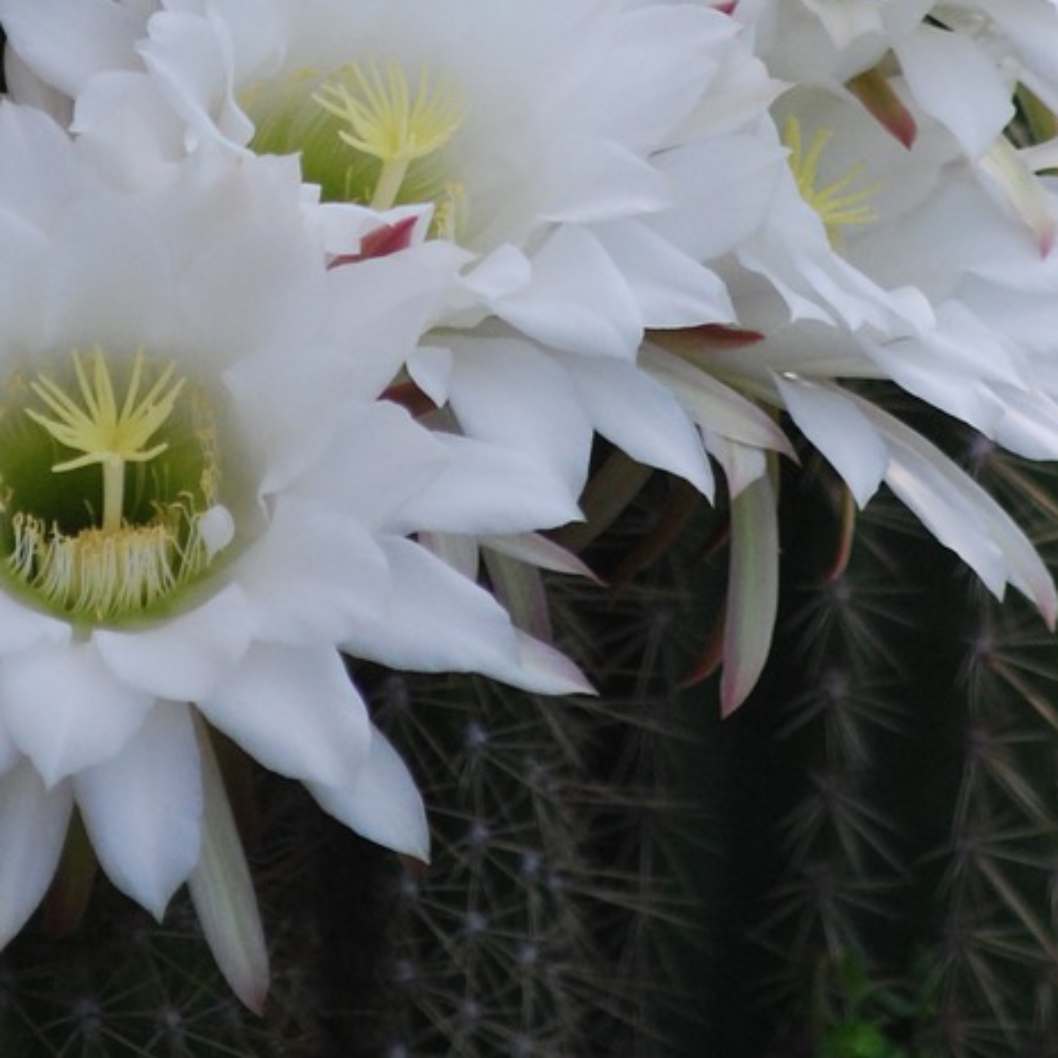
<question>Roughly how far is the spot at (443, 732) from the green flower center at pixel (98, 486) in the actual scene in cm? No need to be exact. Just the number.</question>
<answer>19</answer>
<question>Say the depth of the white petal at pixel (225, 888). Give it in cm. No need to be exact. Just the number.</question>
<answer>68</answer>
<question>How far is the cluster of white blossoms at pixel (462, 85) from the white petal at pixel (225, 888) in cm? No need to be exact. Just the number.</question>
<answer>13</answer>
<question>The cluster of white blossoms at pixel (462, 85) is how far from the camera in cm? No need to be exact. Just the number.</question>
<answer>69</answer>
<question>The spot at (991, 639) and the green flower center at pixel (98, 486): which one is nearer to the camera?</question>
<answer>green flower center at pixel (98, 486)</answer>
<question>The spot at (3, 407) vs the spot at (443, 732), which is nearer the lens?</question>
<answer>spot at (3, 407)</answer>
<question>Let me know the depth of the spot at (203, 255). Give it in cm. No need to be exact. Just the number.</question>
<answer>66</answer>
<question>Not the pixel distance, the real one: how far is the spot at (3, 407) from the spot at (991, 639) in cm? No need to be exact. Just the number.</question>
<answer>34</answer>
